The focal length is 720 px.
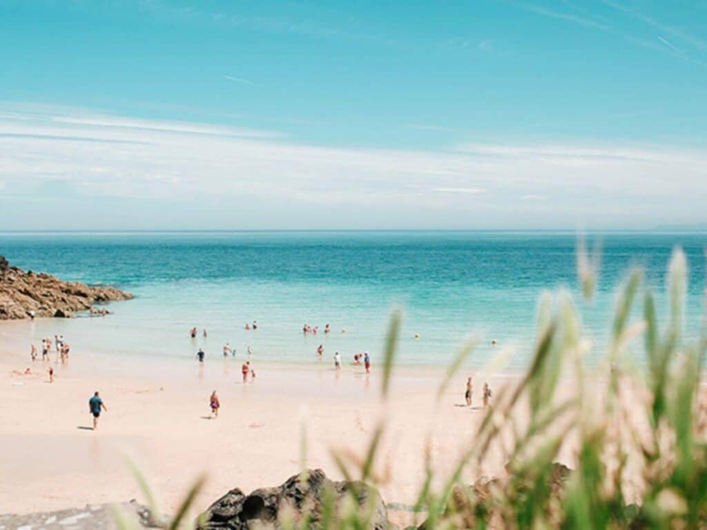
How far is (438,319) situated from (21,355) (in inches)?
1160

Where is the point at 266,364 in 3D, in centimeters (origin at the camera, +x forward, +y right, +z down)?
(3812, -459, 528)

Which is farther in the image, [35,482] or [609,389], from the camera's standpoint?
[35,482]

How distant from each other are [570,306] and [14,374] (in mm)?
36053

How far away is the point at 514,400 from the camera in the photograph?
1232mm

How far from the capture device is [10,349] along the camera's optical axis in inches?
1597

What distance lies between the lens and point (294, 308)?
64.1 m

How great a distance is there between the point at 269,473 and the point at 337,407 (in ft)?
30.3

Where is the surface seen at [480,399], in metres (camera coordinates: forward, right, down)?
(28.66, 5.04, 5.34)

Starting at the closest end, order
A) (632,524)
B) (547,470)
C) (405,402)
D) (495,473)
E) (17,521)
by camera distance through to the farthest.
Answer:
(547,470), (632,524), (495,473), (17,521), (405,402)

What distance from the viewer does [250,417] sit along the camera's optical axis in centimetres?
2589

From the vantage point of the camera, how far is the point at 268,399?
2916 cm

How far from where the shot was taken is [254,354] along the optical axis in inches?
1623

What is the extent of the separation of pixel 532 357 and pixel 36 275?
76.7m

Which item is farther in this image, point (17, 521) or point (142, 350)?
point (142, 350)

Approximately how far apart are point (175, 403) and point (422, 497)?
2818 cm

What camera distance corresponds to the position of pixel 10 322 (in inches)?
2019

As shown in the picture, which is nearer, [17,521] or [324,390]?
[17,521]

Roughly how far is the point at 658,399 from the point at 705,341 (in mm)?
173

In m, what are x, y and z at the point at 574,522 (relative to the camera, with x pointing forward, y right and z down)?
(1.01, 0.31, 0.36)

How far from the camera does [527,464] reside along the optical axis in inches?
46.1

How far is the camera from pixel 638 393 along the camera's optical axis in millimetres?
1357

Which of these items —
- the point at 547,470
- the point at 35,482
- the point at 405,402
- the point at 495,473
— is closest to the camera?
the point at 547,470
